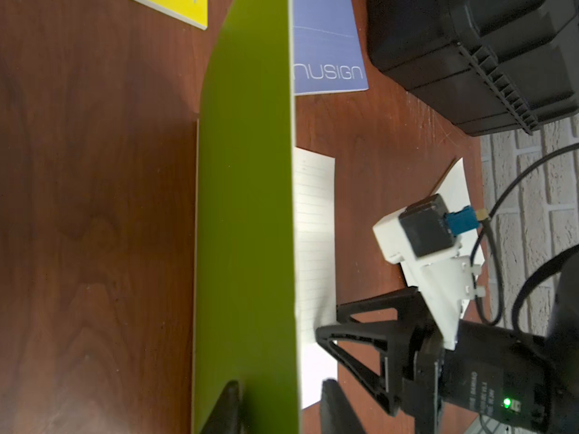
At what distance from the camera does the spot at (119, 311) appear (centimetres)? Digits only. 17.5
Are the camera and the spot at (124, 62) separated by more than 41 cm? No
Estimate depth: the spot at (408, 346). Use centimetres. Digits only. 22.2
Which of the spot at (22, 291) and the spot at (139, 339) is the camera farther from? spot at (139, 339)
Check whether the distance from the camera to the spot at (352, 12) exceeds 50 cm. No
